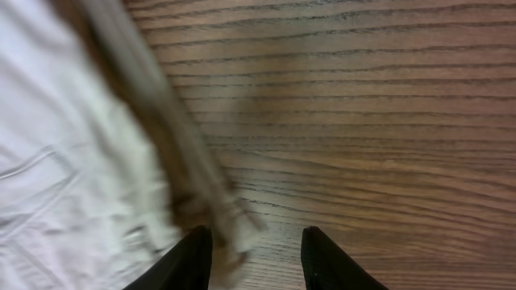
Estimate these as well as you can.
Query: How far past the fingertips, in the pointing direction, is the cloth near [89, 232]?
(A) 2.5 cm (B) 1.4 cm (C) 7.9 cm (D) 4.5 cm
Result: C
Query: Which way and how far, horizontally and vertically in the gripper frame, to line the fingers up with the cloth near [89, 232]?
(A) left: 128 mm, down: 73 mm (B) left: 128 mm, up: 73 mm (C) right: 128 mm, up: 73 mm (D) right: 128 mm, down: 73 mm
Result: A
